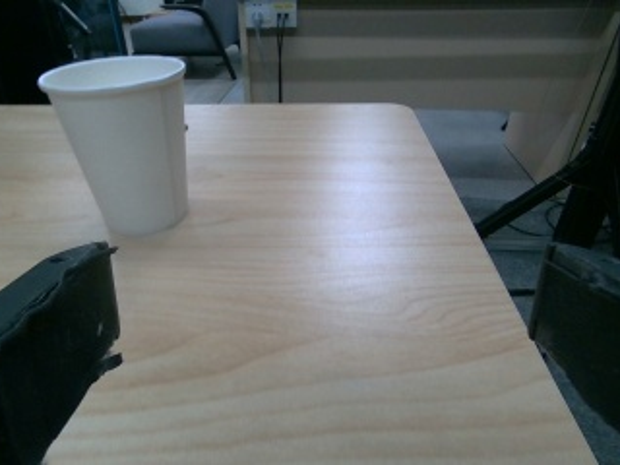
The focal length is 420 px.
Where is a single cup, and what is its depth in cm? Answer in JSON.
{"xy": [124, 140], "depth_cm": 22.1}
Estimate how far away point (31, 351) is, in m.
0.062
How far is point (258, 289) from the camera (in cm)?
21.3
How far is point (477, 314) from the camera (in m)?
0.195
